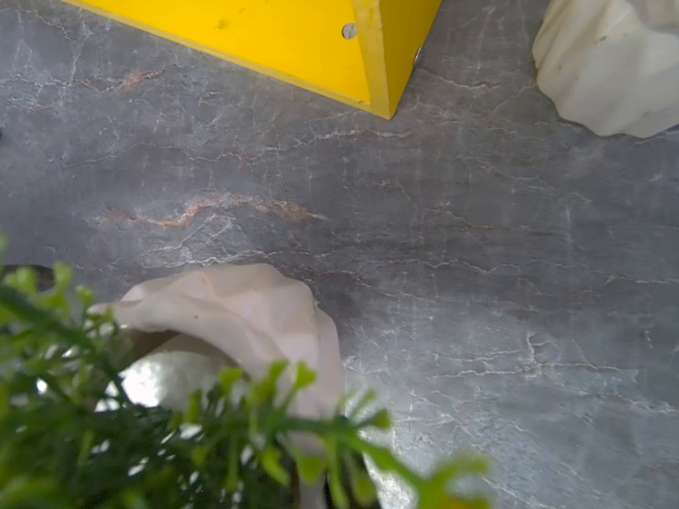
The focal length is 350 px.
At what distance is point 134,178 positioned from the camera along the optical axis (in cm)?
24.5

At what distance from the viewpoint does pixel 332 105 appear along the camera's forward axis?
0.222 metres

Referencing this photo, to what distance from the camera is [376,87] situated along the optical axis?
0.593 feet

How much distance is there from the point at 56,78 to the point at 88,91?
3.7cm

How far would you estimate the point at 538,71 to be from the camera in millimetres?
202

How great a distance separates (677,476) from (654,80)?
0.172 meters

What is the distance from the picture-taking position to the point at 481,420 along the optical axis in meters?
0.203

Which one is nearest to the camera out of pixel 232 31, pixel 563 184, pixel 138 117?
pixel 563 184

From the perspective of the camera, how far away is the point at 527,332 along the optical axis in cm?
20.1

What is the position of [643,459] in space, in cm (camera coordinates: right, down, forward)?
(14.6, 9.3, 19.1)

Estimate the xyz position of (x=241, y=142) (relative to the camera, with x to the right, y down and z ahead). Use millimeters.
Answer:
(-67, -72, 232)

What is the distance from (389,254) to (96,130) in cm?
23.9

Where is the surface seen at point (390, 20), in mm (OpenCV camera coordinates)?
(20, -87, 139)

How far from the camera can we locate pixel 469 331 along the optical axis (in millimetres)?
205

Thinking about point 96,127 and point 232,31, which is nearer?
point 232,31

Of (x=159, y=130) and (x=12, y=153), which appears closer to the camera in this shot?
(x=159, y=130)

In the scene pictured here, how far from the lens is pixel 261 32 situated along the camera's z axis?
221 millimetres

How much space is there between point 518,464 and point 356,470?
0.539ft

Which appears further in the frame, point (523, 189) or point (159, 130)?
point (159, 130)

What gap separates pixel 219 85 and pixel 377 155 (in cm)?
12.2

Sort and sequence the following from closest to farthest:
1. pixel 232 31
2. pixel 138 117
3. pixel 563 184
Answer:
pixel 563 184 < pixel 232 31 < pixel 138 117

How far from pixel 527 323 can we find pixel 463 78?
0.438 ft

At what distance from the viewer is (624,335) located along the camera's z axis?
194mm
